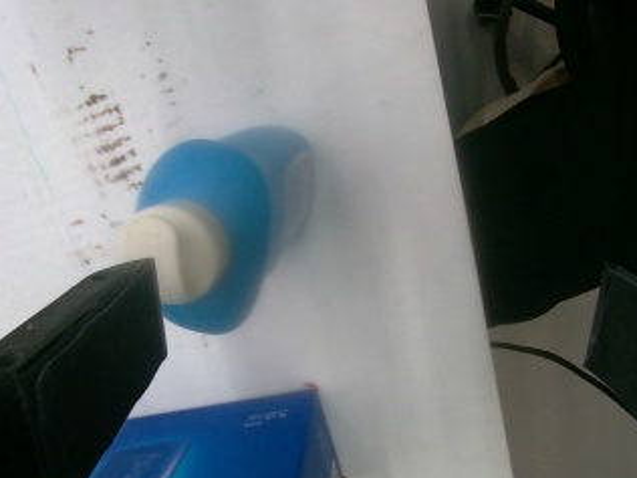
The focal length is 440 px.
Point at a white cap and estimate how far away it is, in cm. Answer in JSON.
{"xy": [176, 234], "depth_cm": 12.7}
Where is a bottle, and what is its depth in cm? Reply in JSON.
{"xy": [222, 206], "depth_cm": 15.1}
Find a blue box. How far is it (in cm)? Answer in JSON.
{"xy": [255, 440], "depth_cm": 31.4}
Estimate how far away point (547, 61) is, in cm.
80.9
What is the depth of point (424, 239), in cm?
32.1
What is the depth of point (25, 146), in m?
0.33
